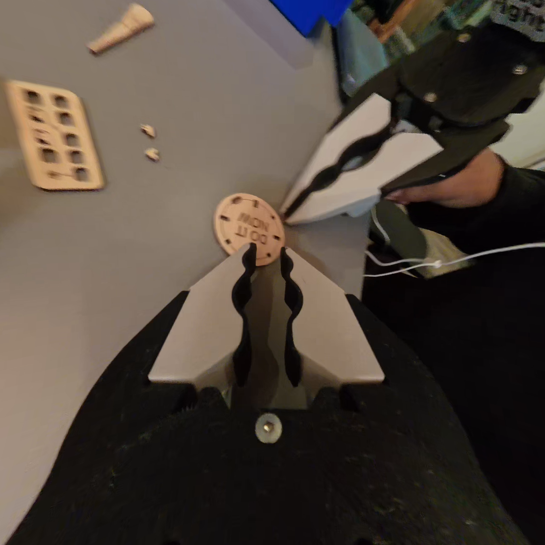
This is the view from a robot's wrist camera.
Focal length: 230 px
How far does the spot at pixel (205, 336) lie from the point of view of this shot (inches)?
It's roughly 3.0 inches from the lens.
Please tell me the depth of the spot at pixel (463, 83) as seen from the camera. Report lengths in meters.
0.135 meters or so.
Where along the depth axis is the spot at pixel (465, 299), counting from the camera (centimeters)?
Depth: 20.8 centimeters.
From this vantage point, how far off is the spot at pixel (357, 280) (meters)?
It's about 0.211 meters away.
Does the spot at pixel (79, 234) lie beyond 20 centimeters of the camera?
no
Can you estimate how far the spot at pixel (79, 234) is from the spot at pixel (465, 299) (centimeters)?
Just about 28.8 centimeters.
